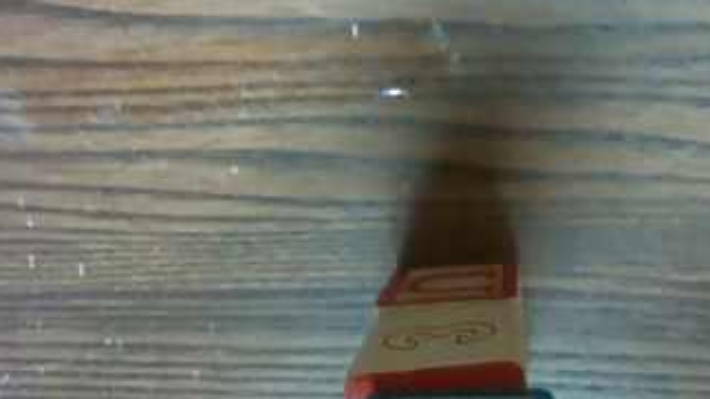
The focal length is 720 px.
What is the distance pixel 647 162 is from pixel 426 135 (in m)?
0.051

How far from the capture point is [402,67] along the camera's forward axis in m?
0.165

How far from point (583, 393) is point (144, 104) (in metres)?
0.127

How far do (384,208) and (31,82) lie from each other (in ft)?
0.291

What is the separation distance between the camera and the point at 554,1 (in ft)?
0.508

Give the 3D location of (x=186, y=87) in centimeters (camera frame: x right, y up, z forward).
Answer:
(-3.8, 2.6, 17.8)

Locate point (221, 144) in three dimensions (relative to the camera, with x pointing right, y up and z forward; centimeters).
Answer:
(-3.0, 1.3, 17.8)

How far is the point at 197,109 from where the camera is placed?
178mm

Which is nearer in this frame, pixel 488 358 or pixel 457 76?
pixel 488 358

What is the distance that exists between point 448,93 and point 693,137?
5.7 centimetres

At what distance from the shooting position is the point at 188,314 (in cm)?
19.0

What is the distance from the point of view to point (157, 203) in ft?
0.607

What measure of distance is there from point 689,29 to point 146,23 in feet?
0.403

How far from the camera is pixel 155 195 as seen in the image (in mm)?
185

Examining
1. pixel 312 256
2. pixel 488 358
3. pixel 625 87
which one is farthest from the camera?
pixel 312 256

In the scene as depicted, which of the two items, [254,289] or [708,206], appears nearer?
[708,206]

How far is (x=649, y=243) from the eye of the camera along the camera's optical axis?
16.0 cm

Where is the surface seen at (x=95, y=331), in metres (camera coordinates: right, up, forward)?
(-0.065, -0.034, 0.196)

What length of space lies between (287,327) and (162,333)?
0.108ft

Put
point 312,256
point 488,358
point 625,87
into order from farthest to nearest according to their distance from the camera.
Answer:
1. point 312,256
2. point 625,87
3. point 488,358

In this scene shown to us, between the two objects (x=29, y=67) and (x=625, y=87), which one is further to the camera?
(x=29, y=67)

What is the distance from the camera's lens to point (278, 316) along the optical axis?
0.605ft

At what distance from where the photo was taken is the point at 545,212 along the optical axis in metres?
0.164
